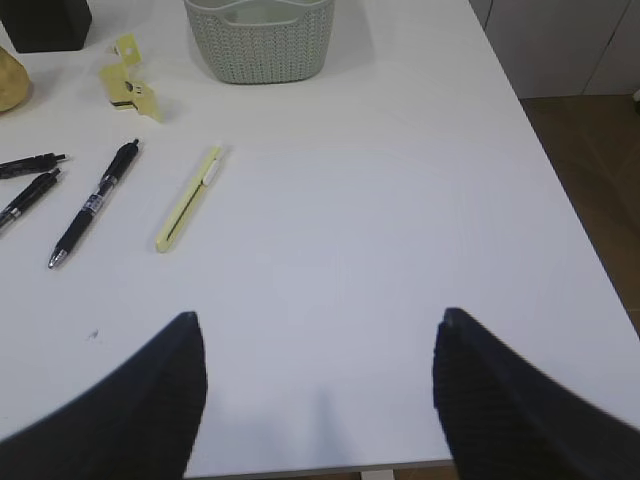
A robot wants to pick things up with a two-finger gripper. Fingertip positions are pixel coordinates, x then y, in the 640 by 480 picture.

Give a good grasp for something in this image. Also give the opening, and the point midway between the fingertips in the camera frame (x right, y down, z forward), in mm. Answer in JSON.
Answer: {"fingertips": [[176, 195], [208, 203]], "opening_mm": 31, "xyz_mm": [-112, -19, 427]}

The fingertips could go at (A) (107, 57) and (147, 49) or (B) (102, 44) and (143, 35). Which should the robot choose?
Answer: A

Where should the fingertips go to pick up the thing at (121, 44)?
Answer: [[110, 57], [145, 48]]

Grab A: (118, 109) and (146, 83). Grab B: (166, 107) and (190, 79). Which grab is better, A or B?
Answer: A

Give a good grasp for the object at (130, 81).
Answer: [[100, 92], [163, 114]]

